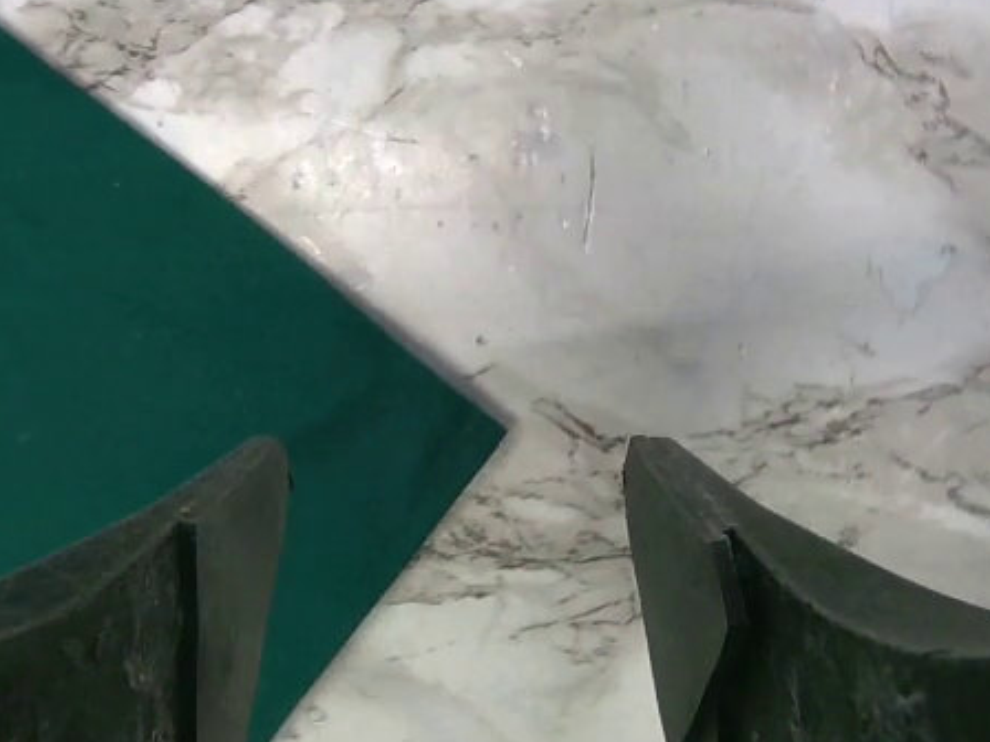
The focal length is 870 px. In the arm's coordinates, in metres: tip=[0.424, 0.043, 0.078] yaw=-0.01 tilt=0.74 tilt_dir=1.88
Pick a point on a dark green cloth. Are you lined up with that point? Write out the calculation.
Dark green cloth: at (36, 325)
Where the gripper would land, going straight down: (532, 378)
Gap right in the picture ~ -0.139 m
Gap up in the picture ~ 0.008 m
Picture right, in the arm's axes = (cos(yaw), sin(yaw)) = (cos(-0.01), sin(-0.01)) = (1.000, -0.010)
Picture up, in the arm's axes = (-sin(yaw), cos(yaw)) = (0.010, 1.000)
Move = gap right * picture right + gap up * picture up = -0.139 * (1.000, -0.010) + 0.008 * (0.010, 1.000) = (-0.139, 0.009) m
Goal = tip + move = (0.424, 0.043) + (-0.139, 0.009) = (0.285, 0.052) m
Distance to move = sqrt((-0.139)**2 + 0.009**2) = 0.139 m
Lined up (within 0.02 m)? 0.139 >= 0.02, so no
